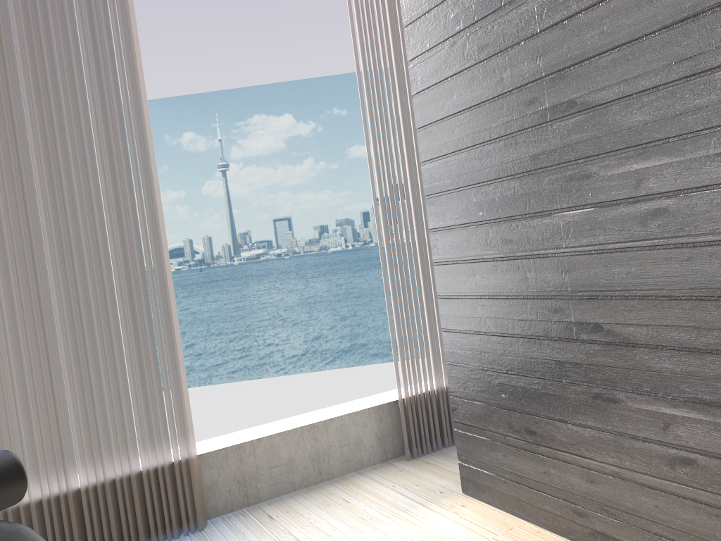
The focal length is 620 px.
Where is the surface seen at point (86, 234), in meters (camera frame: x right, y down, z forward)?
(-0.98, -0.13, 2.22)

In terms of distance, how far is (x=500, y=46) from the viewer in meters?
1.91

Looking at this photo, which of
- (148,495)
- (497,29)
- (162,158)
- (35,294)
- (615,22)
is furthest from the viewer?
(162,158)

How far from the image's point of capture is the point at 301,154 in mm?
31418

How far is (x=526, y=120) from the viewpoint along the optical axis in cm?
186

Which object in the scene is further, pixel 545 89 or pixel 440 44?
pixel 440 44

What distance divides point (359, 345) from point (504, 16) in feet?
99.0

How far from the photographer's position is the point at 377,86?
280cm

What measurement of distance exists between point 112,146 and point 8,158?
333 mm

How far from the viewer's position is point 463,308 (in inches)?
87.9

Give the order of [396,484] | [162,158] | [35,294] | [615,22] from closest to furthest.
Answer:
[615,22], [35,294], [396,484], [162,158]

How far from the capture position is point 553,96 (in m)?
1.76

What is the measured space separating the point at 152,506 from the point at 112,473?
19 cm

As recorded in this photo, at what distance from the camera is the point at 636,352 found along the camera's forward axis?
1.63m

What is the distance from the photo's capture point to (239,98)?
3134cm

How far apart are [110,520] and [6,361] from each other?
663 millimetres

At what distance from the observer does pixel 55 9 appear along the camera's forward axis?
7.13 feet

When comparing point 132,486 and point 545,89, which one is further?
point 132,486

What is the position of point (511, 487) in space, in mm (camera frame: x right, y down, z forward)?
(516, 742, 2132)

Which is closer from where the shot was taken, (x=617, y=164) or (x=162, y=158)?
(x=617, y=164)

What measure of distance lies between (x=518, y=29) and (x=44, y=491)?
212cm

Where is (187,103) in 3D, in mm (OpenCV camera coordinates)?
(-8686, -8403, 31378)

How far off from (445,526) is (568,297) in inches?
35.9
